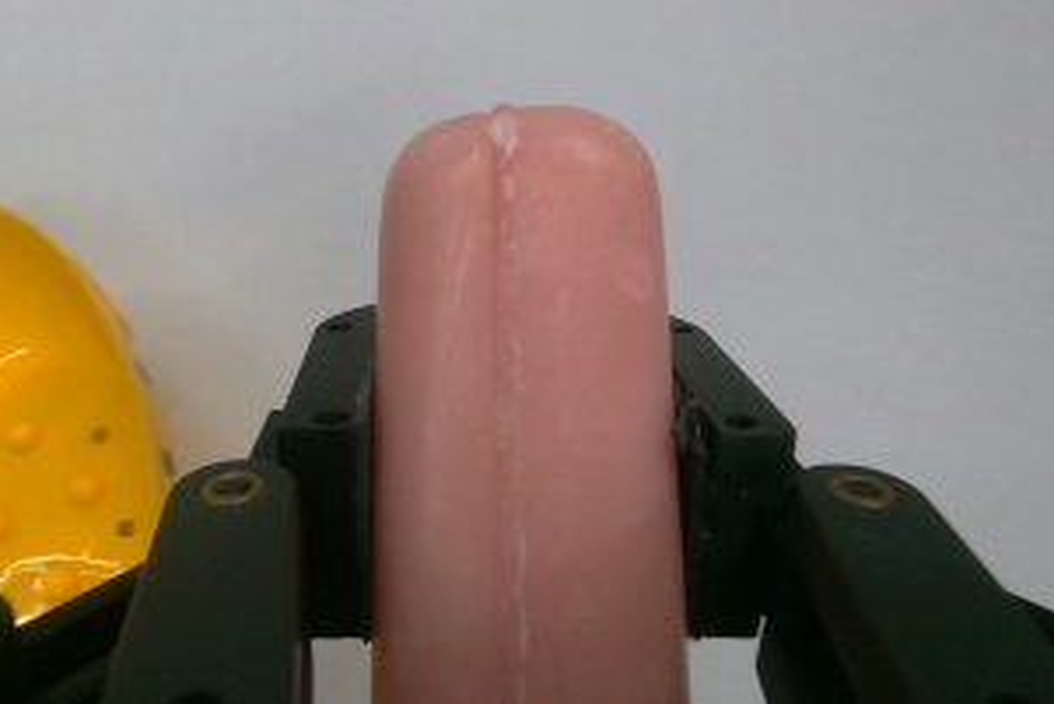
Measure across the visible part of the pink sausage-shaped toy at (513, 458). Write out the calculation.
Actual size ≈ 3.3 cm
Edges: (376, 458), (674, 458)
Size in the image = 674 - 376 = 298 px
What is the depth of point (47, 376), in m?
0.178
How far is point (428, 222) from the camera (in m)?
0.086
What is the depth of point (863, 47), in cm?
25.3
